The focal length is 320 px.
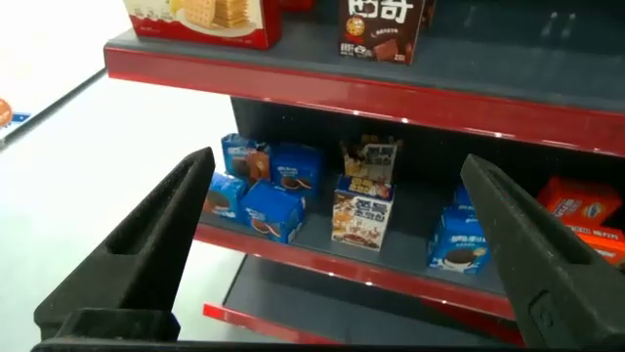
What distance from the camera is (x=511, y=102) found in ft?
1.078

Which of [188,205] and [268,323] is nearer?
[188,205]

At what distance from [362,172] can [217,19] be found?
419 mm

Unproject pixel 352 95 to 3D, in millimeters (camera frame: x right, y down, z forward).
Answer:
(45, -97, 368)

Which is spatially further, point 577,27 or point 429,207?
point 429,207

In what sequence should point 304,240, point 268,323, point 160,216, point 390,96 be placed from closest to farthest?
point 160,216 → point 390,96 → point 304,240 → point 268,323

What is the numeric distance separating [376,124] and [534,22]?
330 millimetres

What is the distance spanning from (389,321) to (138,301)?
920 millimetres

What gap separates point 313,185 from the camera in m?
0.719

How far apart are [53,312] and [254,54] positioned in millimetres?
376

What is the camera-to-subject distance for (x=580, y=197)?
1.743 feet

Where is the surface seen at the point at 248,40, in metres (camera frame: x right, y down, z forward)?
(-0.080, -0.173, 0.398)

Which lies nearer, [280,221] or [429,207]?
[280,221]

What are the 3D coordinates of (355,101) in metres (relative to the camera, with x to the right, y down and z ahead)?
(0.050, -0.091, 0.369)

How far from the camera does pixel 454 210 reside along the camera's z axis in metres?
0.563

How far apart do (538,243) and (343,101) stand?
31.1 centimetres

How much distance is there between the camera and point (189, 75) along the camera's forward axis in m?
0.408

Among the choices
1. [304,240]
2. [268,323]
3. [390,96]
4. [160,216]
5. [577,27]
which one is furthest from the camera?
[268,323]

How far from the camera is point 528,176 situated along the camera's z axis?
2.306ft

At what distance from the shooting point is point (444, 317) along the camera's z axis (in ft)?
2.912

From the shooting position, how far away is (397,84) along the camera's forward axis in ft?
1.156

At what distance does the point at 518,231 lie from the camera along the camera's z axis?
9.1cm

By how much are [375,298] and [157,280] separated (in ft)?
3.024
